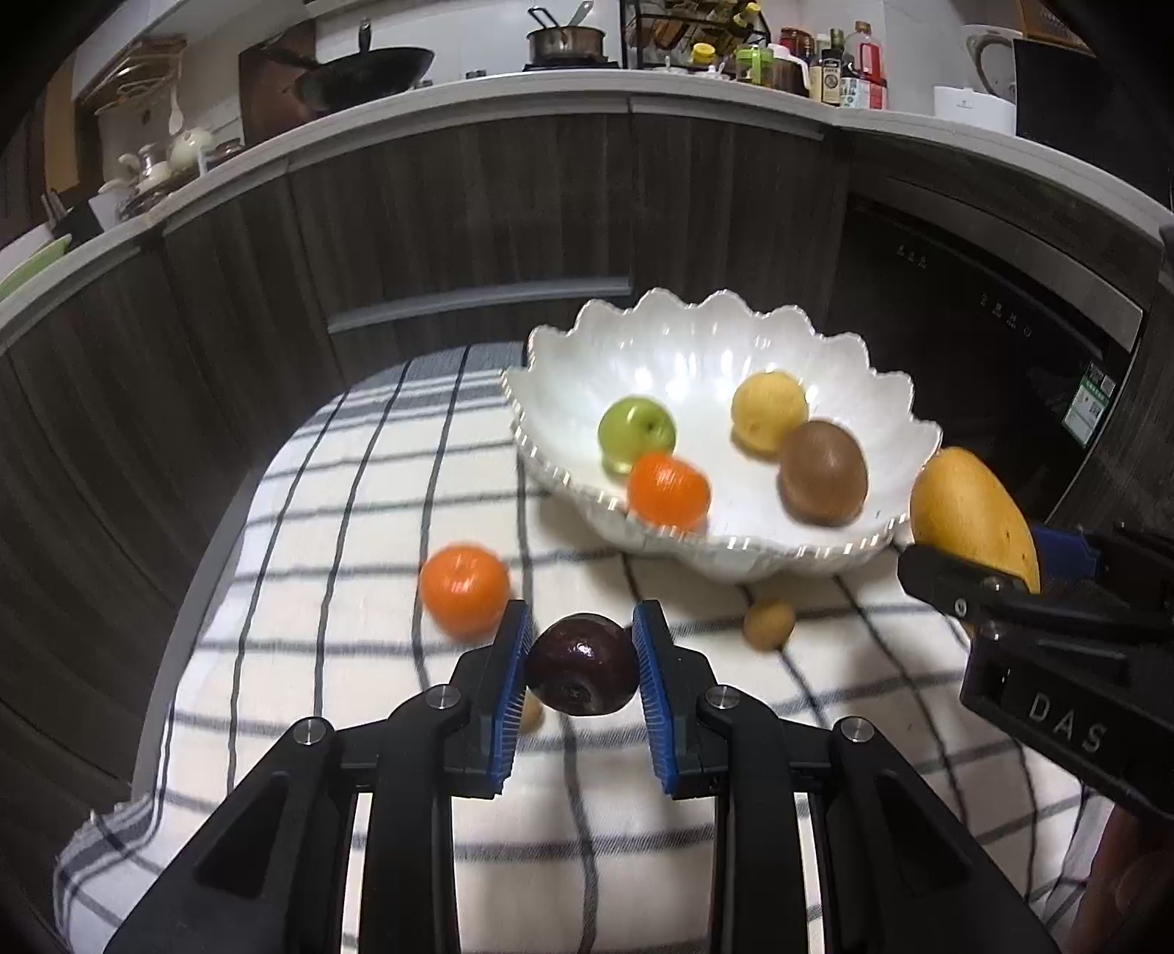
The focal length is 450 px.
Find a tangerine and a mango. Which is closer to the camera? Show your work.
Tangerine: pixel (462, 577), depth ~ 20.7 cm
Mango: pixel (960, 508), depth ~ 11.0 cm
Compare the depths: 11.0 < 20.7
Answer: mango
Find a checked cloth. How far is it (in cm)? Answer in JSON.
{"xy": [585, 859], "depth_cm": 14.1}
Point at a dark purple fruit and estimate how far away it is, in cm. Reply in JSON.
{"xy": [580, 667], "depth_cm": 10.2}
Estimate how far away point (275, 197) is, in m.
0.530
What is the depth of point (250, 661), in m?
0.202
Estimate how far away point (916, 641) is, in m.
0.198
